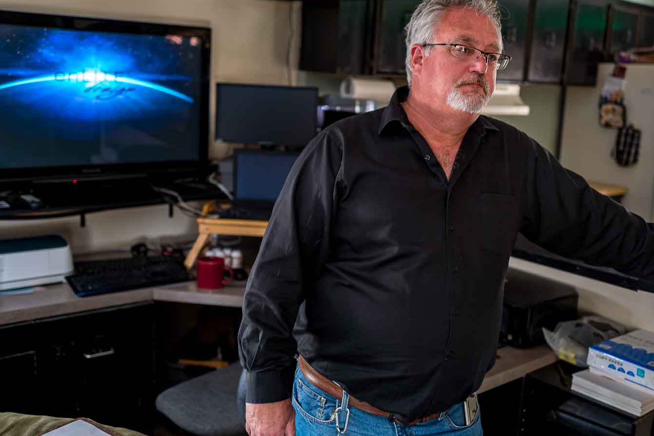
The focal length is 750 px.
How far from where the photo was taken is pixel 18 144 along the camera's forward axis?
2787 mm

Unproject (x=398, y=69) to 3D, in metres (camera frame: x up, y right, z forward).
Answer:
(0.71, 0.34, 3.56)

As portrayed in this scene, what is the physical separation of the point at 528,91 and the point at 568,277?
9.36ft

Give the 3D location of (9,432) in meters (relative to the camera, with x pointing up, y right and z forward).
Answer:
(-0.38, -0.56, 1.38)

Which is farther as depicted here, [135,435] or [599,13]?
[599,13]

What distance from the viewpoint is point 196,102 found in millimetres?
3196

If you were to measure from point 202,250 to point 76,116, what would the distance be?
0.70 meters

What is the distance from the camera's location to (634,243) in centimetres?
178

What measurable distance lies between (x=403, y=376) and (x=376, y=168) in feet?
1.43

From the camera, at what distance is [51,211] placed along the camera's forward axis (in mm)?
2704

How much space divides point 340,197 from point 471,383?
0.49m

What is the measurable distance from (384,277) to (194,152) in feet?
6.12

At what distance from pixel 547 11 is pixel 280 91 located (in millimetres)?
1998

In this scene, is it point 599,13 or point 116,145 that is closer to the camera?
point 116,145

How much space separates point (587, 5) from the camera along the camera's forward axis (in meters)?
4.59

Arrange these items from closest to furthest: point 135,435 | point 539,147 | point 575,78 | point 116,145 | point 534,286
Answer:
point 135,435, point 539,147, point 534,286, point 116,145, point 575,78

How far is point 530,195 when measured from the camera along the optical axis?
1.72m

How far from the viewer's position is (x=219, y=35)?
3446 mm

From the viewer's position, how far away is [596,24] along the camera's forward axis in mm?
4696

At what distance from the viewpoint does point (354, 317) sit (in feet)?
5.19

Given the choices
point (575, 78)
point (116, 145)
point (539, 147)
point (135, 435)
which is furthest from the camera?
point (575, 78)

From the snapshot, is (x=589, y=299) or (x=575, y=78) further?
(x=575, y=78)

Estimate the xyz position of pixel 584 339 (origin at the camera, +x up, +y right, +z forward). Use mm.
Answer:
(-364, 767, 2186)
